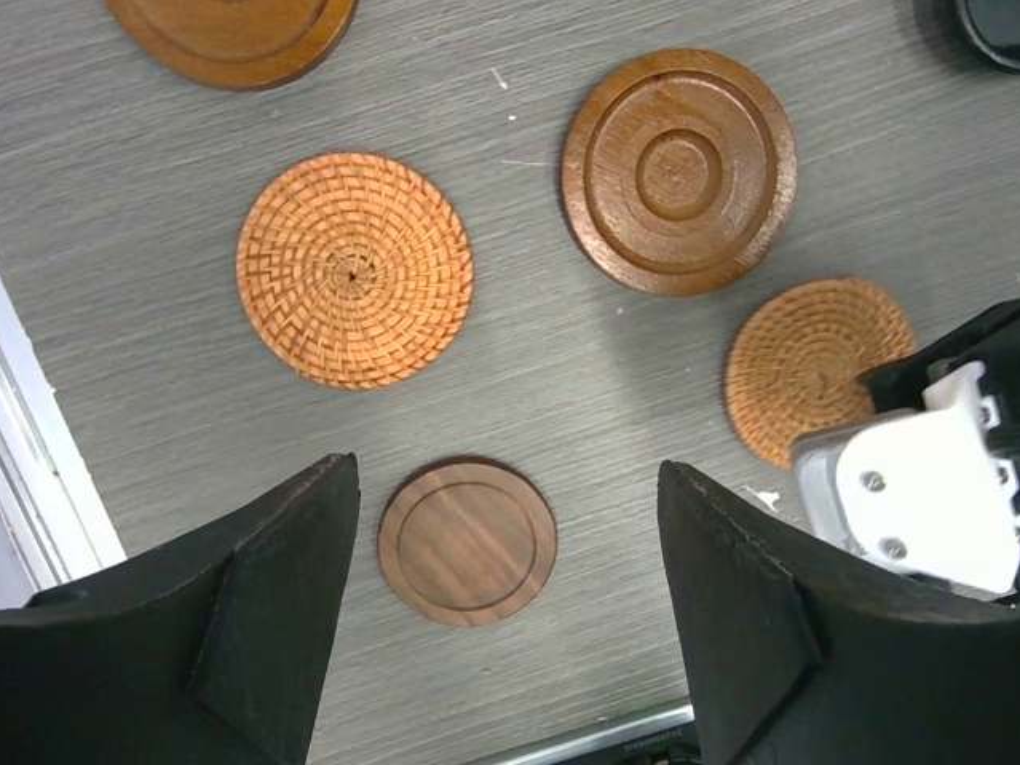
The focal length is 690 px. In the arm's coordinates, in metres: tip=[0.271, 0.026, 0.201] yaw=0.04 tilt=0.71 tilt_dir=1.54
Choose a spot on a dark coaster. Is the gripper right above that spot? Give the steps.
Dark coaster: at (466, 540)
Where the gripper would land: (489, 359)
Error right in the picture ≈ -0.012 m
Error up in the picture ≈ -0.092 m
Picture right, in the arm's axes = (cos(yaw), sin(yaw)) = (cos(0.04), sin(0.04)) = (0.999, 0.040)
Picture up, in the arm's axes = (-sin(yaw), cos(yaw)) = (-0.040, 0.999)
Move = error right · picture right + error up · picture up = -0.012 · (0.999, 0.040) + (-0.092) · (-0.040, 0.999) = (-0.008, -0.092) m
New position = tip + move = (0.271, 0.026) + (-0.008, -0.092) = (0.263, -0.066) m
Distance to move = √((-0.008)² + (-0.092)²) = 0.092 m
Lined up (within 0.02 m)? 0.092 ≥ 0.02, so no
